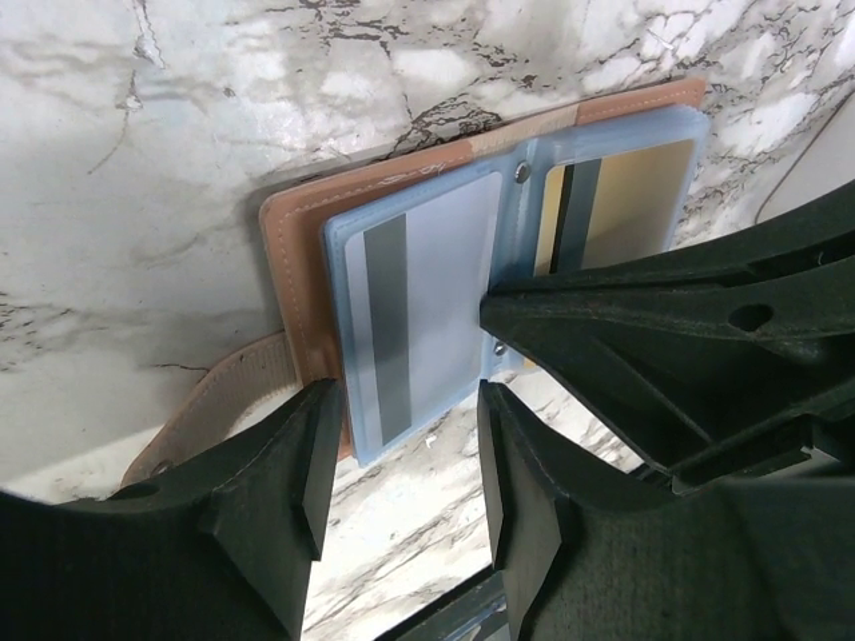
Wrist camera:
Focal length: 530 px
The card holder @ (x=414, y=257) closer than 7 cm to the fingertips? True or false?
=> true
